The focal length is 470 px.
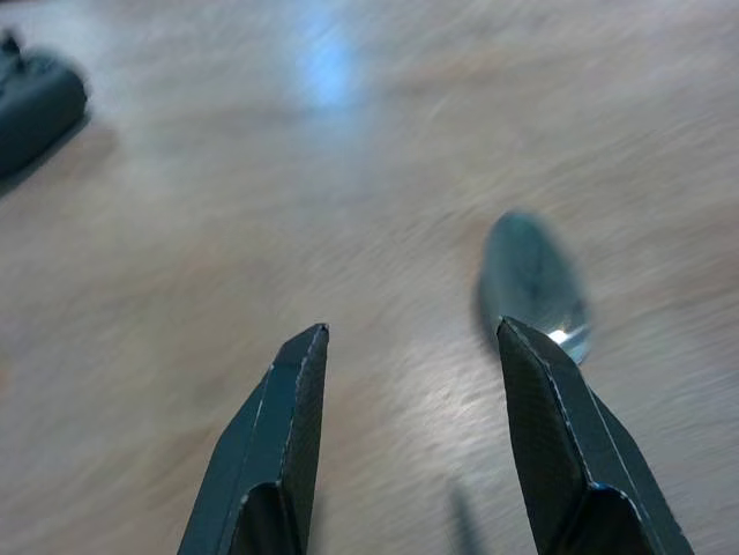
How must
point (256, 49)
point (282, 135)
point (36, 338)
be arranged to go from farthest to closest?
point (256, 49) → point (282, 135) → point (36, 338)

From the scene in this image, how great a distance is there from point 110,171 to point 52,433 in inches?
5.50

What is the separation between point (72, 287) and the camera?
19.7cm

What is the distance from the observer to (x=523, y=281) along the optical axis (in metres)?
0.184

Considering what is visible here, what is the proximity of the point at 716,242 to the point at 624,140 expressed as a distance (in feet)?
0.227

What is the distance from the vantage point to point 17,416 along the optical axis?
6.42 inches

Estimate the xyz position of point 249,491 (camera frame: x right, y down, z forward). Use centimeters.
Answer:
(-1.7, 2.9, 6.2)

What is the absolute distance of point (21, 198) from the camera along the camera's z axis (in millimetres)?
235

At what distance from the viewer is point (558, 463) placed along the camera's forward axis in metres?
0.071

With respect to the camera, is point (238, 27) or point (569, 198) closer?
point (569, 198)

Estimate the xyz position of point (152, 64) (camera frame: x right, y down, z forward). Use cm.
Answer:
(-14.5, -13.8, 30.5)

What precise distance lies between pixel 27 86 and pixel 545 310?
280 mm

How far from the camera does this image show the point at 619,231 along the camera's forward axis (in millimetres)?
195

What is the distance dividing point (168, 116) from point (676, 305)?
270 mm

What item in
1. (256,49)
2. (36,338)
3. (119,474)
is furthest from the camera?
(256,49)

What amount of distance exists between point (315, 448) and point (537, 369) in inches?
1.76

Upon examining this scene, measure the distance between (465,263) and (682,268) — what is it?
3.31 inches

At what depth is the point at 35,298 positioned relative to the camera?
0.638ft

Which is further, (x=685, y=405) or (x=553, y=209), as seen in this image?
(x=553, y=209)

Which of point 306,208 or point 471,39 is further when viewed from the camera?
point 471,39

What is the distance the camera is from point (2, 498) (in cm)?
14.7

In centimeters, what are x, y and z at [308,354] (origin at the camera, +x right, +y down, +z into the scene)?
(-1.2, 1.5, 8.9)

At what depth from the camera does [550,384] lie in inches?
3.09
